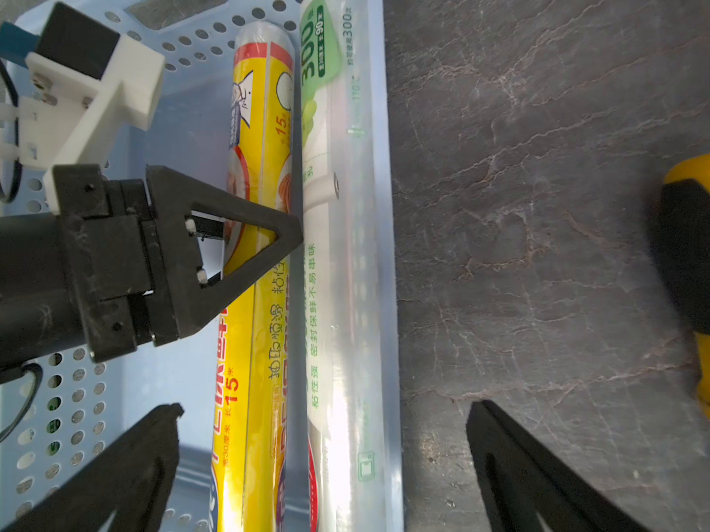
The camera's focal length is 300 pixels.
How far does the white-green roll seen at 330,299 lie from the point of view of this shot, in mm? 156 mm
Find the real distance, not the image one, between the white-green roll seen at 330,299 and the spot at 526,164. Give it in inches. 5.2 in
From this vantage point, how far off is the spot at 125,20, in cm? 17.5 cm
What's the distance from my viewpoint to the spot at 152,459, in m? 0.078 m
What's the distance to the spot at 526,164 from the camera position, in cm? 17.9 cm
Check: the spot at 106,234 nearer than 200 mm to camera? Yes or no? Yes
